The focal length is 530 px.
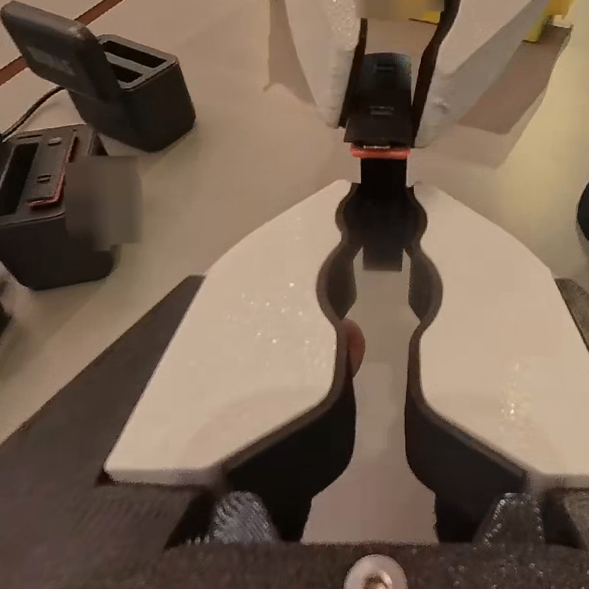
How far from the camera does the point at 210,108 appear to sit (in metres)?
0.387

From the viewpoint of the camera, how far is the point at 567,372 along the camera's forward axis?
0.240 ft

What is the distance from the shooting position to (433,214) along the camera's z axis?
0.107 m

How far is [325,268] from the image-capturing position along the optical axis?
97mm

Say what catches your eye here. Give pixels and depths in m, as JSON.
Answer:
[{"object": "black battery", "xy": [379, 105], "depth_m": 0.121}]

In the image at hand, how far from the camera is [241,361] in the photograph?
8.2cm

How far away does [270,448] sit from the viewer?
0.070 meters

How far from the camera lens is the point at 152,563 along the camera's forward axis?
0.057 metres

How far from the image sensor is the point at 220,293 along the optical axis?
9.4 centimetres
